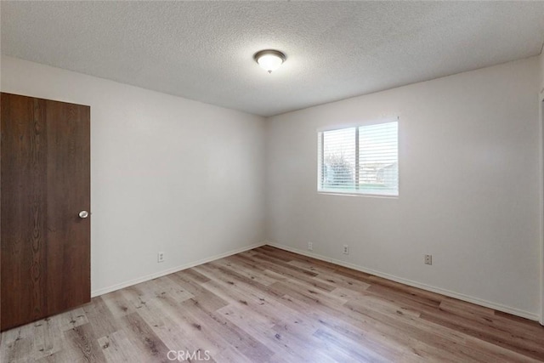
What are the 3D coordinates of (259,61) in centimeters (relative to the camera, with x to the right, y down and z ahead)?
(-12, -116, 233)

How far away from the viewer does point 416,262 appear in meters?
3.03

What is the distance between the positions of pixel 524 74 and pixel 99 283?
200 inches

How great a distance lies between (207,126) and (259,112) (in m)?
1.10

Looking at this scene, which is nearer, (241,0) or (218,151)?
(241,0)

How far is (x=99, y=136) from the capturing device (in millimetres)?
2850

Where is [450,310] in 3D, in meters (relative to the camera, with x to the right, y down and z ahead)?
(1.84, 1.33, 2.48)

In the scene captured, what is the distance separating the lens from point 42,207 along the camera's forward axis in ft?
7.79

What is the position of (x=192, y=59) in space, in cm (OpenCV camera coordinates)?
(-80, -122, 242)

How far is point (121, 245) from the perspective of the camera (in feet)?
9.89

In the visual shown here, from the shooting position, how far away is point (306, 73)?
2.76 m

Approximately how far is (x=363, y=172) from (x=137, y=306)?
130 inches

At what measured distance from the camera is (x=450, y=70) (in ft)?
8.62

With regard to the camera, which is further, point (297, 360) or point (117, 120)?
point (117, 120)

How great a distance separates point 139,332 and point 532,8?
3955 millimetres

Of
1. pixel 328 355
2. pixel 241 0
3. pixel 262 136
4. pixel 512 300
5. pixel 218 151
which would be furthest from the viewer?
pixel 262 136

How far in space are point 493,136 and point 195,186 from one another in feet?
12.4

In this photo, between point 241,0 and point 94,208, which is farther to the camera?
point 94,208

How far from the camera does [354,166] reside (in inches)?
144

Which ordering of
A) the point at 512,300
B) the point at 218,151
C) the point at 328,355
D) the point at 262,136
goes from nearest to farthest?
the point at 328,355, the point at 512,300, the point at 218,151, the point at 262,136

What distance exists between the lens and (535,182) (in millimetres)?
2332

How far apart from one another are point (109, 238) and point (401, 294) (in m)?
3.56

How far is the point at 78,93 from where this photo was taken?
8.91 feet
